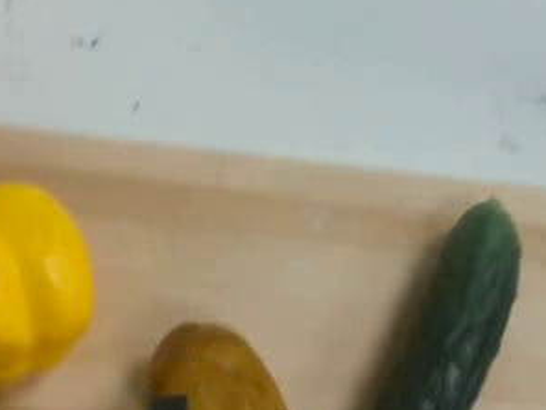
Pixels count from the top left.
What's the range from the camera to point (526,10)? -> 24.4 inches
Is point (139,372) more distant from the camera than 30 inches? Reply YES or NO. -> NO
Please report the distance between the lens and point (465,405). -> 18.3 inches
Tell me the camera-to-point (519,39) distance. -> 24.0 inches
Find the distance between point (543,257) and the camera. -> 21.5 inches
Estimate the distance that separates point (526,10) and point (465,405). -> 9.9 inches
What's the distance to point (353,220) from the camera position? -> 21.1 inches
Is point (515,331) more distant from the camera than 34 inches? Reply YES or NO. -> NO
